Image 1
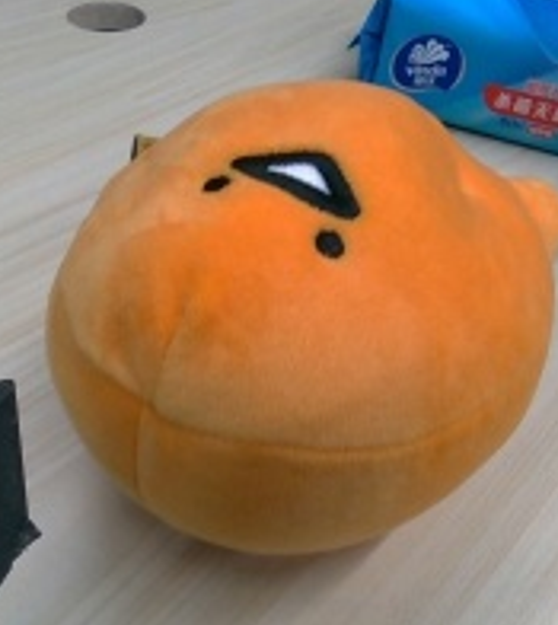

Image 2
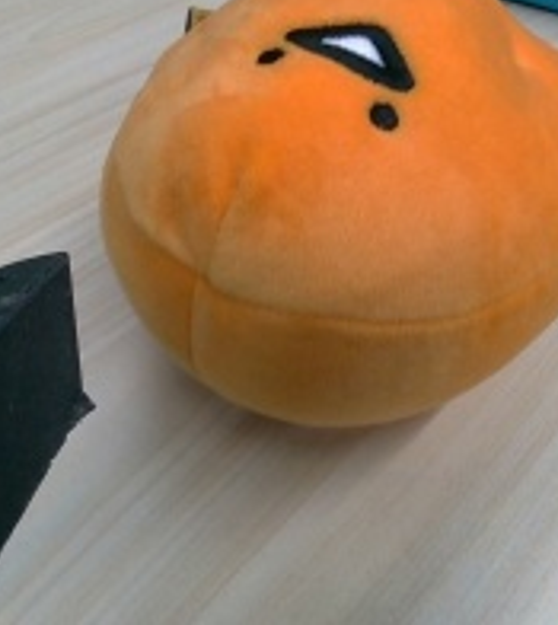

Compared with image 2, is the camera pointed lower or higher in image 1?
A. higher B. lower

A. higher

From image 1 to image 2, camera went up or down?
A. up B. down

B. down

